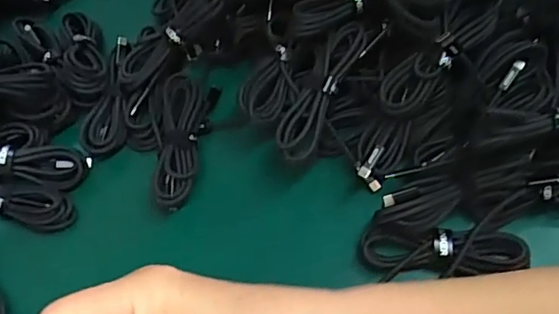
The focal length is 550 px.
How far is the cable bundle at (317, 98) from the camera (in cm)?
39.0
